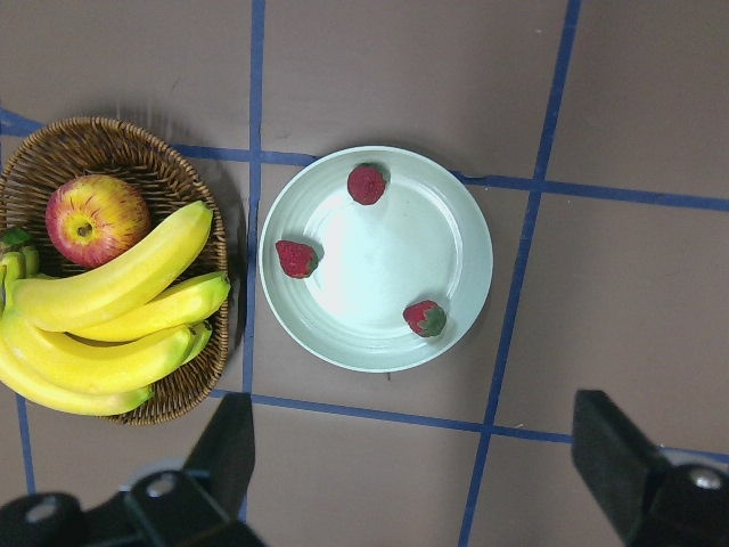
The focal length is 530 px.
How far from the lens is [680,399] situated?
0.487 metres

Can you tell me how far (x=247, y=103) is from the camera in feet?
1.431

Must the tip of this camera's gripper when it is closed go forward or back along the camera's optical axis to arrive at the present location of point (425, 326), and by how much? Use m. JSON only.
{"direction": "forward", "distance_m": 0.290}

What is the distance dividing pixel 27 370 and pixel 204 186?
211 millimetres

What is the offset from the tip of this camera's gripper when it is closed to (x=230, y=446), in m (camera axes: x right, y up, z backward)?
(-0.044, -0.001, 0.037)

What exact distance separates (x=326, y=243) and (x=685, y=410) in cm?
36.4

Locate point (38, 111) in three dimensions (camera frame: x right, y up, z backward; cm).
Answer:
(-28.6, 13.7, -45.2)

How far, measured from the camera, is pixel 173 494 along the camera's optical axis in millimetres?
96

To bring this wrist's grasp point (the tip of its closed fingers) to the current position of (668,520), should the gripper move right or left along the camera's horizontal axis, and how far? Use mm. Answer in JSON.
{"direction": "right", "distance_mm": 34}

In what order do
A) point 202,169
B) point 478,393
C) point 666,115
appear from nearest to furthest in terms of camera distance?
point 666,115 < point 202,169 < point 478,393

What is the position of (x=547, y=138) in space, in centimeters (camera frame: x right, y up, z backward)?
(13.9, 10.7, -42.6)

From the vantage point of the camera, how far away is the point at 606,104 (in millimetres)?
414

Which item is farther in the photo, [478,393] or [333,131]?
[478,393]

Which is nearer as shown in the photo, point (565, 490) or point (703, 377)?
point (703, 377)

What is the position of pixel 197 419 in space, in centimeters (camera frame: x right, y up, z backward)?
(-17.7, -14.9, -53.7)

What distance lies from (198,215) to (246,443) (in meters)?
0.306

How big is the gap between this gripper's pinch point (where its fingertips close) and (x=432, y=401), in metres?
0.363

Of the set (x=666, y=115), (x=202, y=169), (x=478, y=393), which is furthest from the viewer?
(x=478, y=393)

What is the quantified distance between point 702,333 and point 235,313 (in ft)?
1.373

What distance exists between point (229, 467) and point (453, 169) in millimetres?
358

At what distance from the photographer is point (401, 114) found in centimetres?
42.9

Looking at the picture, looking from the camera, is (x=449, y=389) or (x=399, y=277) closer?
(x=399, y=277)

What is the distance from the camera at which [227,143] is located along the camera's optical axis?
0.448 meters

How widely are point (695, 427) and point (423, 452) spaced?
0.255m

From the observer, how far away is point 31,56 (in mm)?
439

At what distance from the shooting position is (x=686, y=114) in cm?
41.2

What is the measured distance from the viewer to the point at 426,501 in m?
0.546
